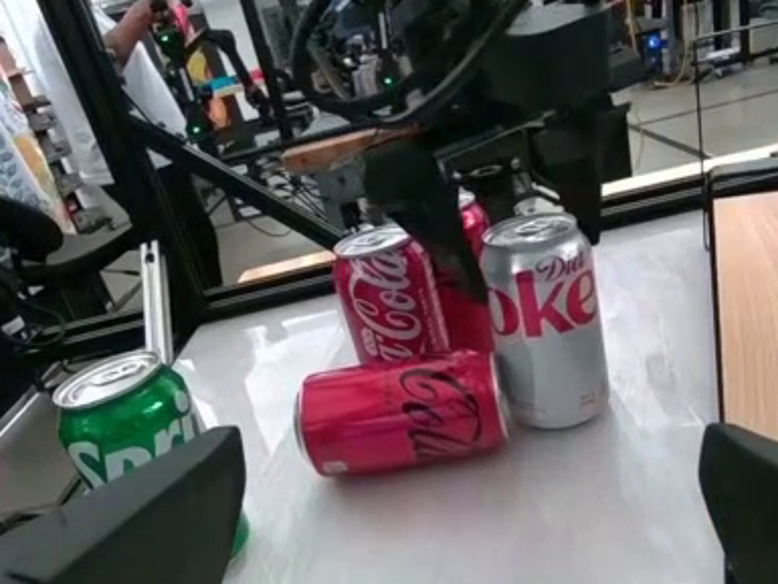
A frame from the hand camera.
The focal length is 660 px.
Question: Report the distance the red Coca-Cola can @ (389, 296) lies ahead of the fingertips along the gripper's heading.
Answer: 31.0 cm.

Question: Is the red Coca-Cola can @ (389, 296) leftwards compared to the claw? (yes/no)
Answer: Yes.

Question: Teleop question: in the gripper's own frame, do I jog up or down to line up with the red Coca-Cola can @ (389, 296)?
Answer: Down.

